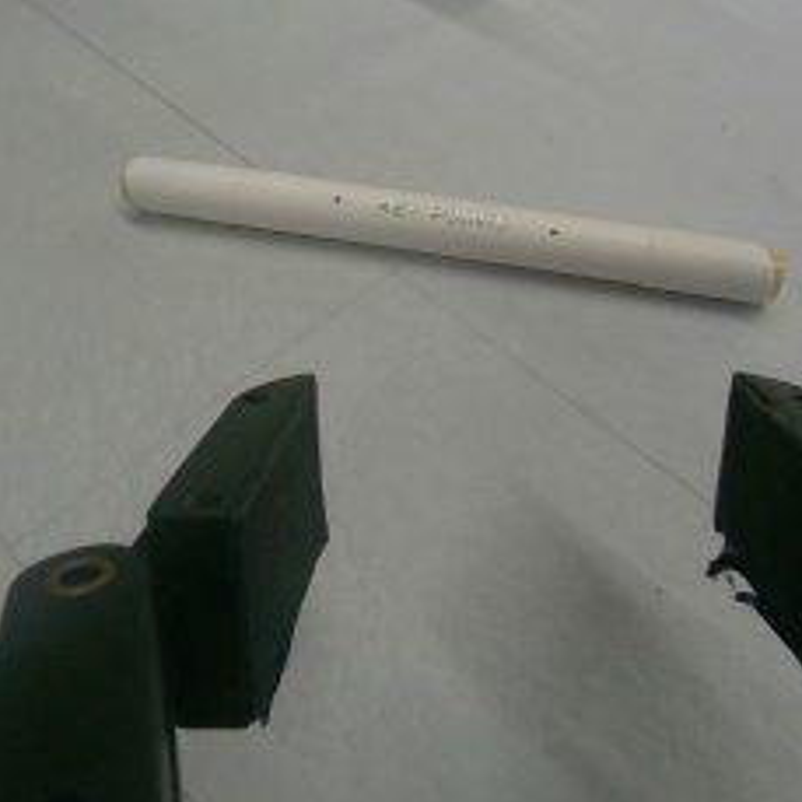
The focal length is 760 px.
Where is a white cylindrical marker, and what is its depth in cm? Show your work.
Location: (674, 260)
Endpoints: (123, 180), (781, 276)
Size in the image = sqrt((781 - 123)^2 + (276 - 180)^2) = 665 px
True size: about 14.5 cm
Distance = focal length * true size / size in the image = 760 * 14.5 / 665 = 16.6 cm
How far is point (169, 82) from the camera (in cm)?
21.1
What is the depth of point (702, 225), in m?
0.179
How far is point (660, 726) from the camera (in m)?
0.117
